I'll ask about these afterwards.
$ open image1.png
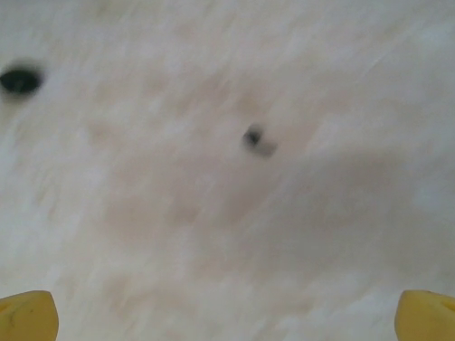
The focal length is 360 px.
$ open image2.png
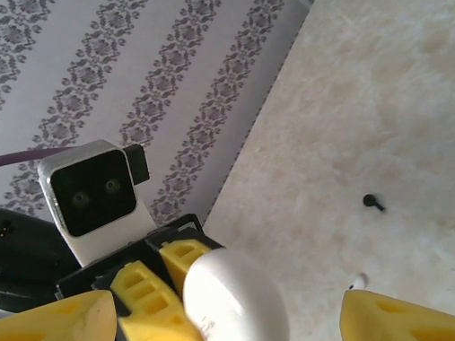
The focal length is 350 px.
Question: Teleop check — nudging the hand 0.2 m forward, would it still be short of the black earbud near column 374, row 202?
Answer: yep

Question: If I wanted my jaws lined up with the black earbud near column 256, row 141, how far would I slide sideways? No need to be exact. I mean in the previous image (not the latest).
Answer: 0.03 m right

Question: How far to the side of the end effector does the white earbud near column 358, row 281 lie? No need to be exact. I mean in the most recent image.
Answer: 0.16 m right

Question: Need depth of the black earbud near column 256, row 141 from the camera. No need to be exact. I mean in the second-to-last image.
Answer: 0.34 m

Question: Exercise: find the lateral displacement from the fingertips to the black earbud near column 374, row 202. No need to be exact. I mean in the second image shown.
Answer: 0.18 m right

